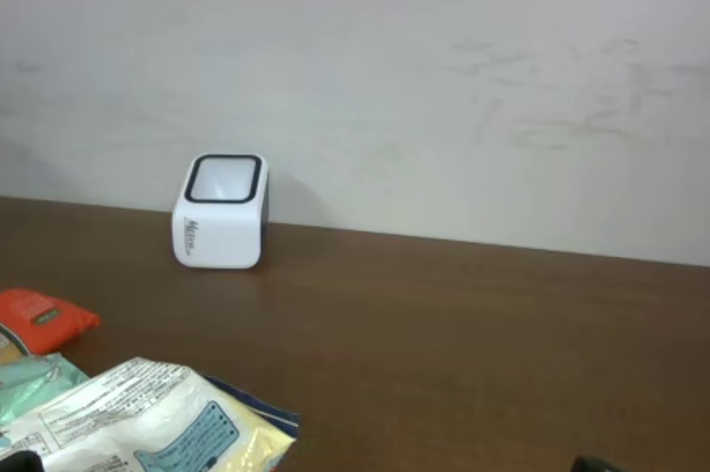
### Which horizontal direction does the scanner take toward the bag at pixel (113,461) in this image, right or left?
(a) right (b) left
(b) left

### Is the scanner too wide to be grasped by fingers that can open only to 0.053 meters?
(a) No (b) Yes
(b) Yes

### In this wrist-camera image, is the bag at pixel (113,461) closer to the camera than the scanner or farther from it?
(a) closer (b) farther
(a) closer

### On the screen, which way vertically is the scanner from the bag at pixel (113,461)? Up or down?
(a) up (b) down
(a) up

